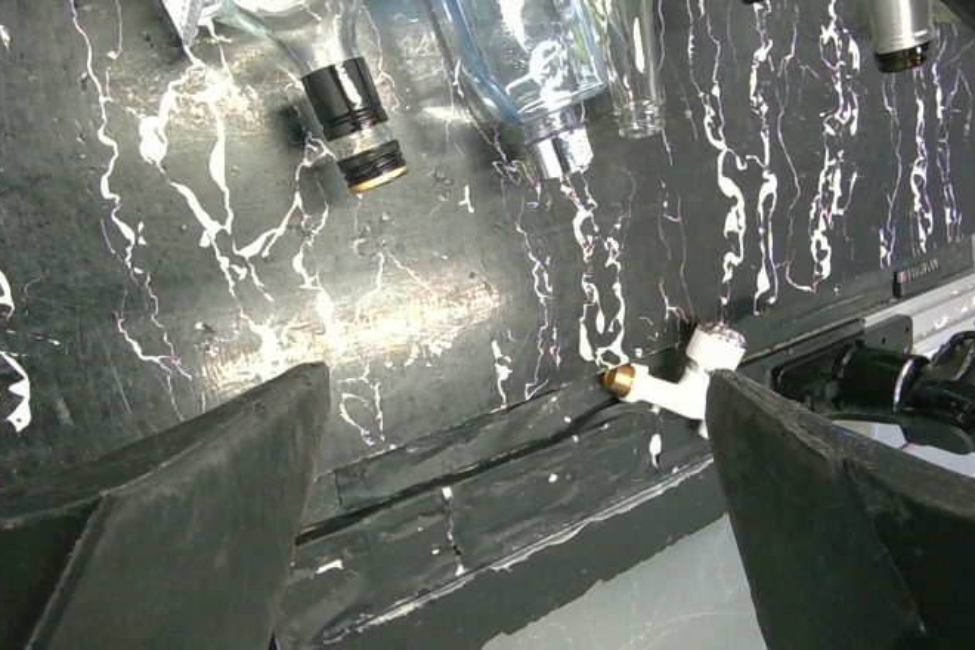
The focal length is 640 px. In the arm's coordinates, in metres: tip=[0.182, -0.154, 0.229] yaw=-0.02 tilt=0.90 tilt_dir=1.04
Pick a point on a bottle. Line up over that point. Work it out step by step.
Bottle: at (511, 11)
Where the gripper would land: (302, 292)
Gap right in the image ≈ 0.082 m
Gap up in the image ≈ 0.134 m
Image right, in the arm's axes = (cos(yaw), sin(yaw)) = (cos(-0.02), sin(-0.02)) = (1.000, -0.020)
Image up, in the arm's axes = (-sin(yaw), cos(yaw)) = (0.020, 1.000)
Move = gap right × image right + gap up × image up = 0.082 × (1.000, -0.020) + 0.134 × (0.020, 1.000) = (0.085, 0.132) m
Target = tip + move = (0.182, -0.154) + (0.085, 0.132) = (0.267, -0.022) m
Distance to move = √(0.085² + 0.132²) = 0.157 m
Lined up already (within 0.02 m)? 0.157 ≥ 0.02, so no
